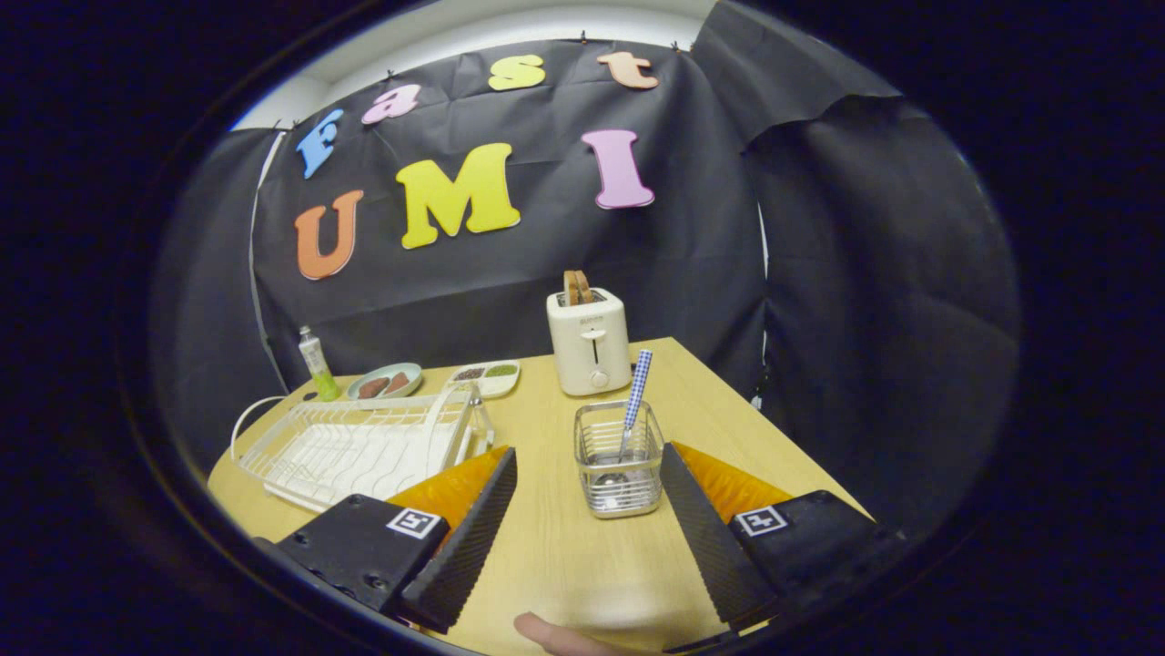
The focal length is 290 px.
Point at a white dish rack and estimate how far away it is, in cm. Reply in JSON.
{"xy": [369, 445], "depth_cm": 32.2}
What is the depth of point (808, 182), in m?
0.456
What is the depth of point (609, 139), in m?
0.645
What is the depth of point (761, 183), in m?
0.637
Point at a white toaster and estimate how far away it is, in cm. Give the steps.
Position in the image: (588, 326)
Edges: (554, 346), (627, 336)
Apparent size = √((627 − 554)² + (346 − 336)²) = 74 px
Actual size ≈ 11.5 cm
Depth = focal length × actual size ÷ apparent size = 290 × 11.5 ÷ 74 = 45.1 cm
